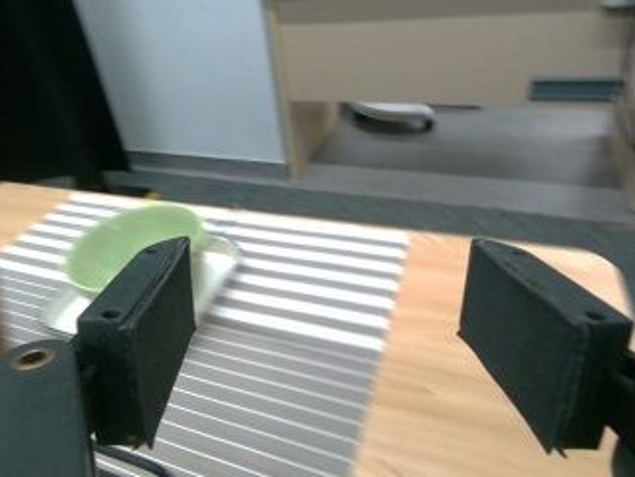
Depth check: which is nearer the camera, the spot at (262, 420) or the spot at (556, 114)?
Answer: spot at (262, 420)
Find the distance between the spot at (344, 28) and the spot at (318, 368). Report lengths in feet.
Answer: 4.1
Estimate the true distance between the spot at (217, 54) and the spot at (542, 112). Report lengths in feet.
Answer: 4.7
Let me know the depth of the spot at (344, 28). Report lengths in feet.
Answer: 4.3
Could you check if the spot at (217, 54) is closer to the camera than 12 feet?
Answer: Yes
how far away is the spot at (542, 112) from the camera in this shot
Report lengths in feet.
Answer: 6.4
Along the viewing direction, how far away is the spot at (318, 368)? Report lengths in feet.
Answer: 1.1
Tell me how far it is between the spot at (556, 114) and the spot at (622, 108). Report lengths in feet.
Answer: 2.6
